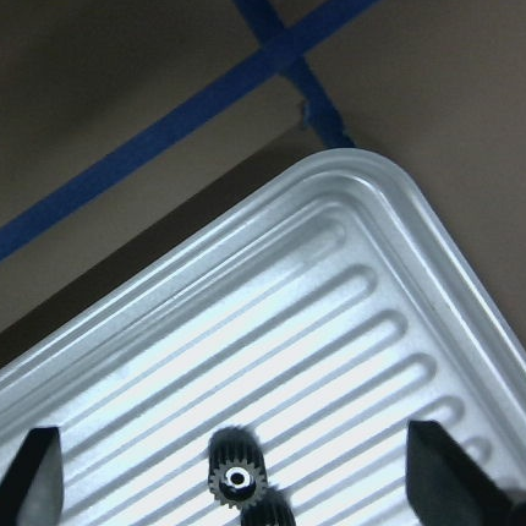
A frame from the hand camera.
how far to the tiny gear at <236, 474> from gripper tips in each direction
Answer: 0.6 centimeters right / 3.9 centimeters down / 5.0 centimeters forward
